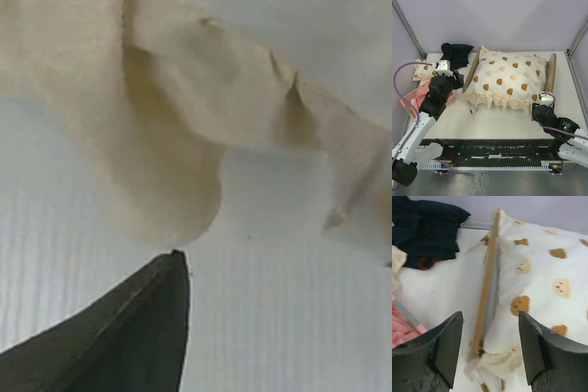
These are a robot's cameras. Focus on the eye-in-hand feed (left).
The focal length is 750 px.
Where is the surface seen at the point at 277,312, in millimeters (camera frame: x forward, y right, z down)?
(288, 32, 45)

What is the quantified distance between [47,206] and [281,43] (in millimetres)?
170

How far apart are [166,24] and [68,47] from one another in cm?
2.1

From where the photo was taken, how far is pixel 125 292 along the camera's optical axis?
4.91 inches

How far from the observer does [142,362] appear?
11.5cm

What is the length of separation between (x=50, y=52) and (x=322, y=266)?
0.154 metres

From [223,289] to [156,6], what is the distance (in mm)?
150

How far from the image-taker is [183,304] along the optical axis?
145mm

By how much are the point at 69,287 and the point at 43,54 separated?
14.4 centimetres

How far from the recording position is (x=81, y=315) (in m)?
0.114

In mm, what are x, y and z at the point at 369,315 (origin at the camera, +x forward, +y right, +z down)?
(284, 67, 46)

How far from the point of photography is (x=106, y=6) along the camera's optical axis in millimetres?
163

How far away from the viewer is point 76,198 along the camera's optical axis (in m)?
0.301

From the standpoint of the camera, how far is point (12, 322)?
11.79 inches

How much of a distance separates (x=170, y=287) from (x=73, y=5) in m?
0.068

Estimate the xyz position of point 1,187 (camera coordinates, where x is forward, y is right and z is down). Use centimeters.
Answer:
(30.5, -7.3, -0.3)

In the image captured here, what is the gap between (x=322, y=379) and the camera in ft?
0.933

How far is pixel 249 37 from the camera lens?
6.22 inches

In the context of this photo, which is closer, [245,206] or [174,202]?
[174,202]
